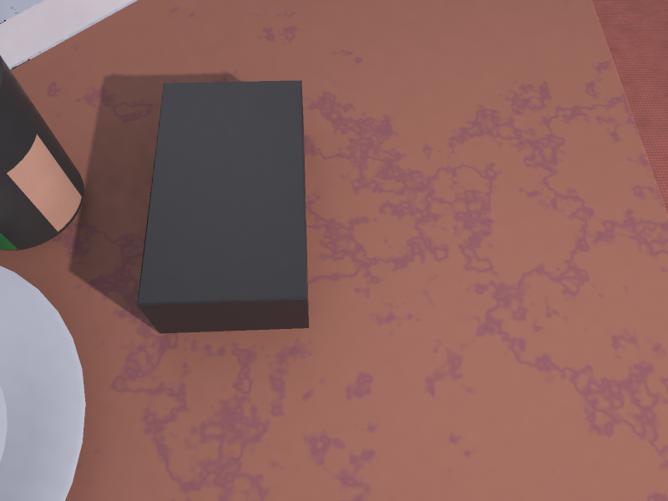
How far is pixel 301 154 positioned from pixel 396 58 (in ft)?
0.47

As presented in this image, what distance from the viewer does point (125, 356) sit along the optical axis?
0.30 meters

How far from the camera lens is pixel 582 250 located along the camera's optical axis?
0.34m

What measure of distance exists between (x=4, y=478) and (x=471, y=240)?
0.28 metres

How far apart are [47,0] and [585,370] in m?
0.41

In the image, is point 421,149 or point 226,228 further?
point 421,149

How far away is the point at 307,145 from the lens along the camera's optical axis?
369mm

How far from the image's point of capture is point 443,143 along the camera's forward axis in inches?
14.66

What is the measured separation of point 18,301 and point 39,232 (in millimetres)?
42

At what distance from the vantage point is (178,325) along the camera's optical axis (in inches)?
11.75

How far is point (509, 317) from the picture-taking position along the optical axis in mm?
318

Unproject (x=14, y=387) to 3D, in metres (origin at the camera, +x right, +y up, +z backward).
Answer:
(-0.164, -0.071, -0.289)

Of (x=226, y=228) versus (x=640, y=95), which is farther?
(x=640, y=95)

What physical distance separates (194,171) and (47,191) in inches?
3.16

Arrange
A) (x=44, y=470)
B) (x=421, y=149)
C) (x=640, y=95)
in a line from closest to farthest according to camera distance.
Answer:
(x=44, y=470)
(x=421, y=149)
(x=640, y=95)

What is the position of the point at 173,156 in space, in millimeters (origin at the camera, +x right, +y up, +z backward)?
(-89, 52, -309)

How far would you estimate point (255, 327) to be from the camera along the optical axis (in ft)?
1.01

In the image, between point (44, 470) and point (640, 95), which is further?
point (640, 95)

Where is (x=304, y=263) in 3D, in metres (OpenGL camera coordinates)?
(-0.015, -0.006, -0.282)

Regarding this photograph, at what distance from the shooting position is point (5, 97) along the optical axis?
10.13 inches

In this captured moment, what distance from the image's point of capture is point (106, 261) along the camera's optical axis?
32.9 centimetres

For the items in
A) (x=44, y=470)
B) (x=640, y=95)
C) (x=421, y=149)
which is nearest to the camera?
(x=44, y=470)

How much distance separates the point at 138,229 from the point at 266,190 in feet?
0.30
